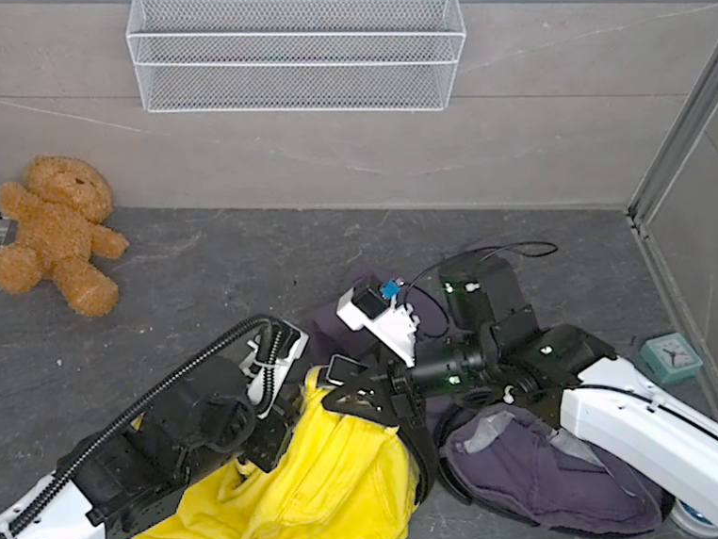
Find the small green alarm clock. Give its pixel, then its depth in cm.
(669, 357), 101.2 cm
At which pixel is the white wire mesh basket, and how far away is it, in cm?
(173, 49), 91.0 cm
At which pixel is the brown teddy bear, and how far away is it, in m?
(56, 217), 1.097 m
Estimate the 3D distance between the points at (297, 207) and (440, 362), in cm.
61.8
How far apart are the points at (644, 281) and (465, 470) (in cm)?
50.9
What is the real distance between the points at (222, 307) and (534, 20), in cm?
62.9
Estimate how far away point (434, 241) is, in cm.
119.1
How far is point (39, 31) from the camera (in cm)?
100.0
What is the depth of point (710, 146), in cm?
109.4
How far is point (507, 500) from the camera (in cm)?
85.8
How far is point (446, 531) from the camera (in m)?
0.88
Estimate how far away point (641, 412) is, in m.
0.53
